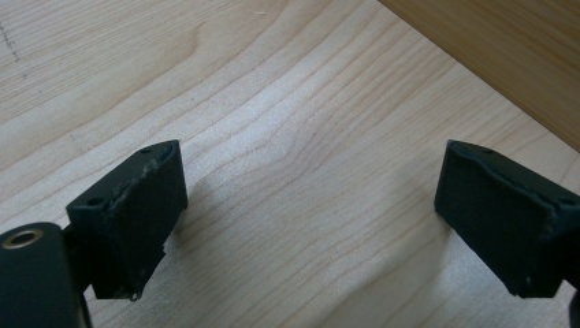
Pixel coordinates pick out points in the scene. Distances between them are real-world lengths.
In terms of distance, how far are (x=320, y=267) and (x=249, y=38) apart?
95 millimetres

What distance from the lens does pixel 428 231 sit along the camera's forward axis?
93 mm

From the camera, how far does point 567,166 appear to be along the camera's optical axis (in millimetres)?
102

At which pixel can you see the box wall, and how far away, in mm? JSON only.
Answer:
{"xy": [506, 55], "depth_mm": 104}

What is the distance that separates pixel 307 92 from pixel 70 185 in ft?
0.29

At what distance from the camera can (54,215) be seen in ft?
0.30

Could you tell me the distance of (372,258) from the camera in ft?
0.29

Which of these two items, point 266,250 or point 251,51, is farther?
point 251,51

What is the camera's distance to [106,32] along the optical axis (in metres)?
0.13

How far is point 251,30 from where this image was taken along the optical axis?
0.13 meters

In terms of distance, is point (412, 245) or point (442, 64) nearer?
point (412, 245)

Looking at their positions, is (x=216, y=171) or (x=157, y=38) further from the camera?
(x=157, y=38)

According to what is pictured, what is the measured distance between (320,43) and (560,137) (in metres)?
0.10

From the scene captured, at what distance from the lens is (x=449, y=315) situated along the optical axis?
0.272 ft

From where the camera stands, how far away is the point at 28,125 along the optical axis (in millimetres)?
107

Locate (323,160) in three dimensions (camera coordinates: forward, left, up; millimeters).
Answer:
(102, -12, 1)

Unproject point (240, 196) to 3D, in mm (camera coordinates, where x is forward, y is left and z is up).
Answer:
(97, 16, -11)

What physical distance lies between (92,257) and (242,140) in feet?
0.19
